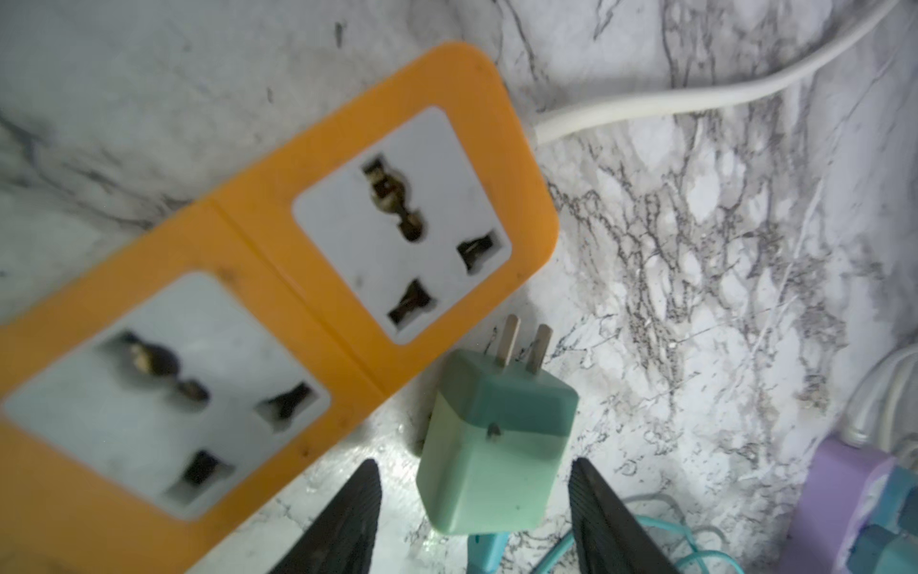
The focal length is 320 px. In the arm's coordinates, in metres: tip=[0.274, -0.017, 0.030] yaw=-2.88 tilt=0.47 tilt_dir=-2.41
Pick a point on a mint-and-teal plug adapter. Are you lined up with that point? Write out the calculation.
Mint-and-teal plug adapter: pixel (496, 448)
Spot straight below the gripper: (469, 474)
Error right in the picture: about 0.006 m
Error up in the picture: about 0.009 m
Picture right, in the arm's axes = (cos(yaw), sin(yaw)) = (cos(-2.88), sin(-2.88)) = (-0.966, -0.259)
Picture up, in the arm's axes = (-sin(yaw), cos(yaw)) = (0.259, -0.966)
Move = error right * picture right + error up * picture up = 0.006 * (-0.966, -0.259) + 0.009 * (0.259, -0.966) = (-0.003, -0.010) m
Target = tip + move = (0.274, -0.017) + (-0.003, -0.010) = (0.271, -0.027) m
Length of the move = sqrt((-0.003)^2 + (-0.010)^2) = 0.010 m
Lined up (within 0.02 m)? 0.010 < 0.02, so yes
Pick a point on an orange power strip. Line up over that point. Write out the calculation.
Orange power strip: pixel (278, 278)
Spot straight below the gripper: (469, 474)
Error right in the picture: about -0.041 m
Error up in the picture: about 0.061 m
Picture right, in the arm's axes = (cos(yaw), sin(yaw)) = (cos(-2.88), sin(-2.88)) = (-0.966, -0.259)
Picture up, in the arm's axes = (-sin(yaw), cos(yaw)) = (0.259, -0.966)
Move = error right * picture right + error up * picture up = -0.041 * (-0.966, -0.259) + 0.061 * (0.259, -0.966) = (0.055, -0.048) m
Target = tip + move = (0.274, -0.017) + (0.055, -0.048) = (0.329, -0.065) m
Length of the move = sqrt(0.055^2 + (-0.048)^2) = 0.073 m
Lined up already (within 0.02 m)? 0.073 >= 0.02, so no
